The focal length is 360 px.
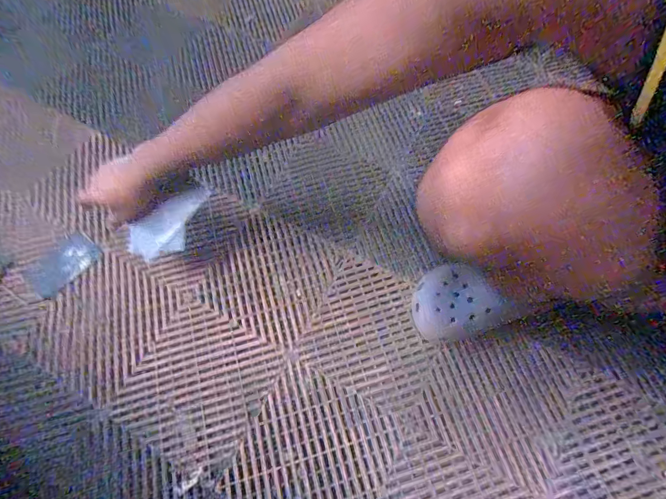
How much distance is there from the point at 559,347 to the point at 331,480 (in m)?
0.39

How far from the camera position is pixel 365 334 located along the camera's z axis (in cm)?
57.3

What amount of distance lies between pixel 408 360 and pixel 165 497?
0.39m

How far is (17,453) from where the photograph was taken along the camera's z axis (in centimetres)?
50.1

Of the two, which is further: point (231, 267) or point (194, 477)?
point (231, 267)

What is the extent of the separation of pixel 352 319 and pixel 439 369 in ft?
0.51

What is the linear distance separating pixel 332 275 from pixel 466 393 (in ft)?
0.91

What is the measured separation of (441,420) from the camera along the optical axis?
1.691ft

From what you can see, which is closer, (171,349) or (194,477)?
(194,477)

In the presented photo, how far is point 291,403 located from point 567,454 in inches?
15.73

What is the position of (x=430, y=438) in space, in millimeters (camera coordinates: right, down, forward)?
(139, 268, 506)

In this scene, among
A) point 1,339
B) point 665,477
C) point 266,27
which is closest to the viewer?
point 665,477

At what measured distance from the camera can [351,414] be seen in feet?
1.71

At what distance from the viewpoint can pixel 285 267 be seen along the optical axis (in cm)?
63.1

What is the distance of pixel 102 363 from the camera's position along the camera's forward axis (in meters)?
0.56

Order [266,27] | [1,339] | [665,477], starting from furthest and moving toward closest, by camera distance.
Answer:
[266,27] > [1,339] > [665,477]

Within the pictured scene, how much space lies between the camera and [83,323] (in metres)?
0.59

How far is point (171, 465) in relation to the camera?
496 mm

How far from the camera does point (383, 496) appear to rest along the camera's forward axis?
477 millimetres

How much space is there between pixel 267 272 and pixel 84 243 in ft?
1.13

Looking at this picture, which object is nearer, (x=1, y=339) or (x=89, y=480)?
(x=89, y=480)

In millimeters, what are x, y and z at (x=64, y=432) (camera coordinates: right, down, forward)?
(-390, 266, 516)

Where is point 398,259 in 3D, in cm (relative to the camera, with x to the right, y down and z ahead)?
(11.4, 1.7, 62.6)
